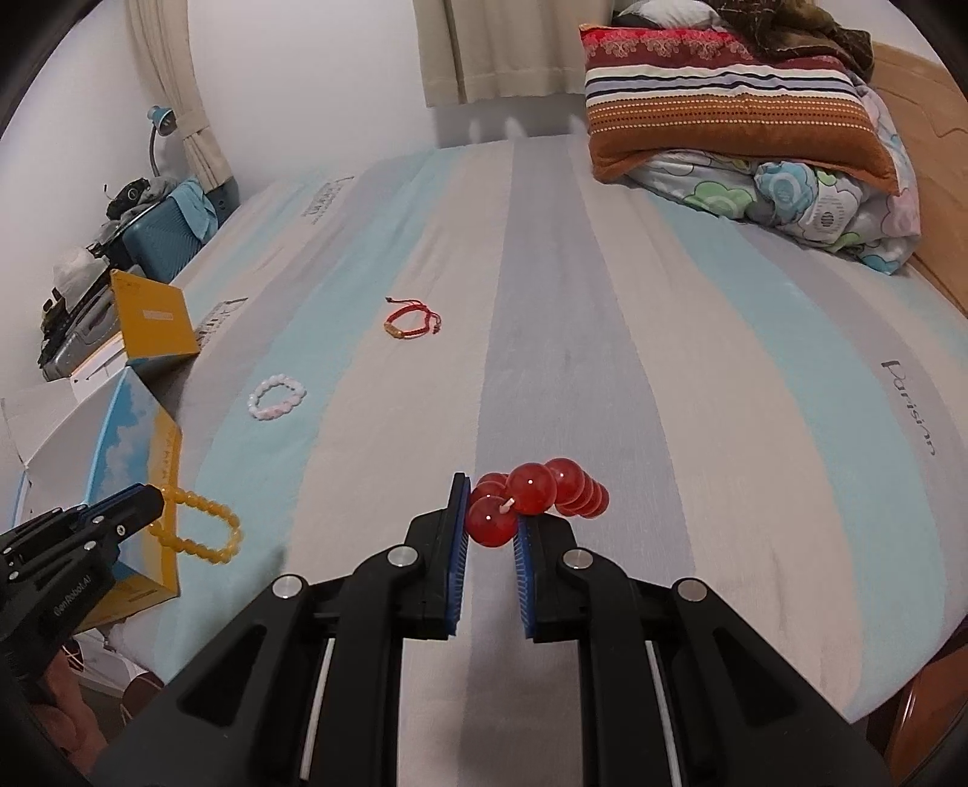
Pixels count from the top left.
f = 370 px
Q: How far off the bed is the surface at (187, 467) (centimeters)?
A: about 0.0 cm
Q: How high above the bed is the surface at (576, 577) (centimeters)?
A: about 16.2 cm
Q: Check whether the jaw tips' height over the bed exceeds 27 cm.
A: no
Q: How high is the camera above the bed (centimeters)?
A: about 23.9 cm
